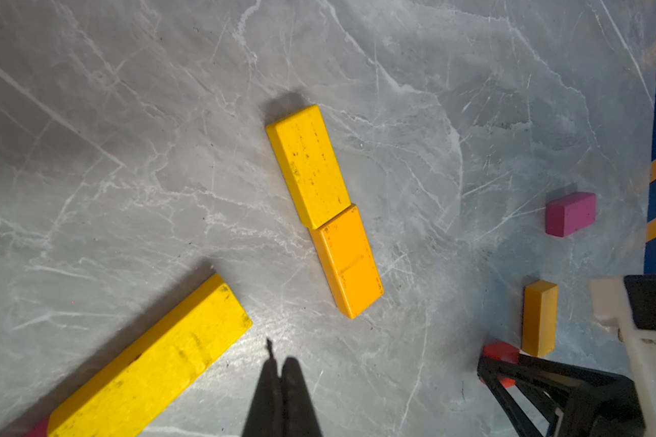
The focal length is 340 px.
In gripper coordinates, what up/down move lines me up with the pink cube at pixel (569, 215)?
83 millimetres down
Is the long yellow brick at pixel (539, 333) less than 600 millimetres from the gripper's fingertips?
Yes
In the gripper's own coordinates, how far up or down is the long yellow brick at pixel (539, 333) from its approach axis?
174 millimetres down
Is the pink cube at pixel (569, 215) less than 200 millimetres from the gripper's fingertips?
No
